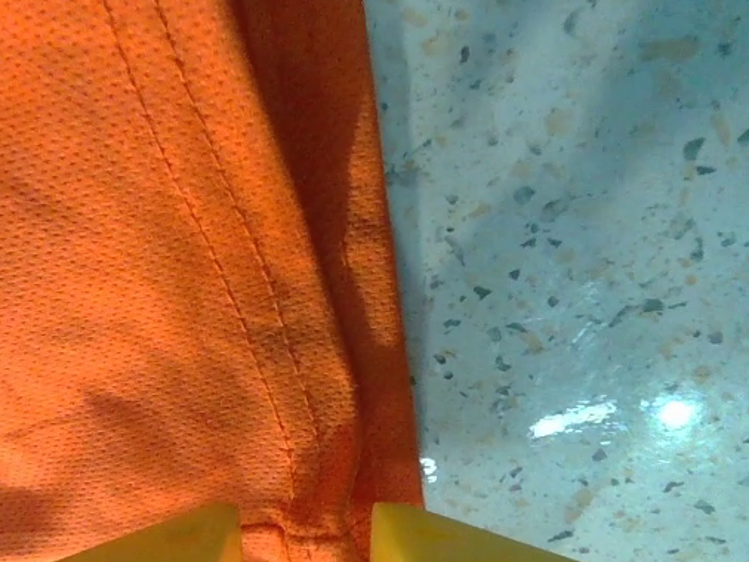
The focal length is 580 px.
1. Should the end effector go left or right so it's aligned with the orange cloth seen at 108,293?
Left
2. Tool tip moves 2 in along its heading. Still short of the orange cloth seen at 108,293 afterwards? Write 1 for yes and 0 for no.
0
